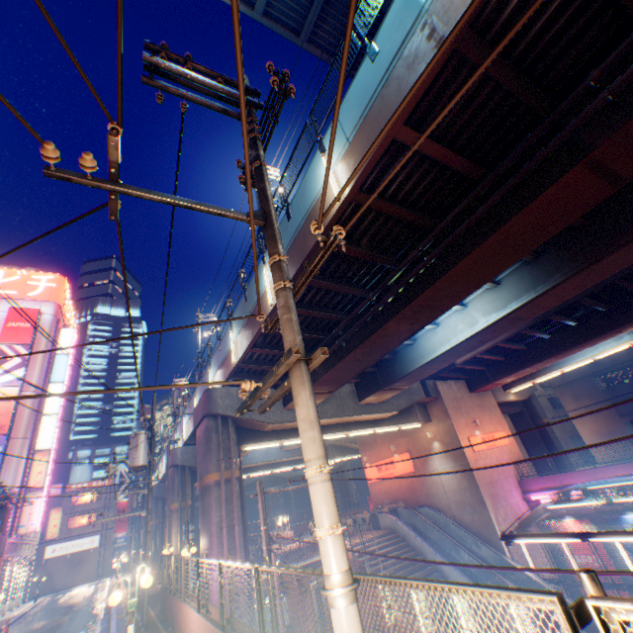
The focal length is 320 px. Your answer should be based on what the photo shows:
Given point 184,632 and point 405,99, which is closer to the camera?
point 405,99

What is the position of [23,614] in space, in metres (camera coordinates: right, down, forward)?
(-23.99, 24.39, 25.89)

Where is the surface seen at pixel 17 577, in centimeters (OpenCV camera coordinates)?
(-2925, 2548, 3094)

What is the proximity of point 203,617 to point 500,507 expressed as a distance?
20953 millimetres

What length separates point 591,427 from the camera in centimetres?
3600

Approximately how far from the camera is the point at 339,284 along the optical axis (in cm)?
1144

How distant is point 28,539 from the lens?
3200 centimetres

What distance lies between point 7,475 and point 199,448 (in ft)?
78.1

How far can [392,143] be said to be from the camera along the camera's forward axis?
24.5ft

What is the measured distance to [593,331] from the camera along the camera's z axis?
1945cm

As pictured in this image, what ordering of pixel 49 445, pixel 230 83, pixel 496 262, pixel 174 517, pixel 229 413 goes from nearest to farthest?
pixel 230 83 → pixel 496 262 → pixel 229 413 → pixel 174 517 → pixel 49 445

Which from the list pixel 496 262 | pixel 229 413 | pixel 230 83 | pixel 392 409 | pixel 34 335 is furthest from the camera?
pixel 34 335

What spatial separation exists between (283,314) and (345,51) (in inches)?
86.9

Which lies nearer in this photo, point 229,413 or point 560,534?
point 560,534

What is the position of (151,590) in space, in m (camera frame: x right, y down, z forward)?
(-10.66, 17.76, 20.48)

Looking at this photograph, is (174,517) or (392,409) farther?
(174,517)

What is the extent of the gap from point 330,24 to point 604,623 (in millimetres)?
23571

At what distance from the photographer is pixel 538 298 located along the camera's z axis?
12.4m

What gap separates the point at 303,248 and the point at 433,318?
5736 millimetres

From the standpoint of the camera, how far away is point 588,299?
1831 centimetres

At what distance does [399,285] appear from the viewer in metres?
10.5

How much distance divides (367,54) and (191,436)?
2667 centimetres

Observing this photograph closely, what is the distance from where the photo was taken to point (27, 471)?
2911 cm
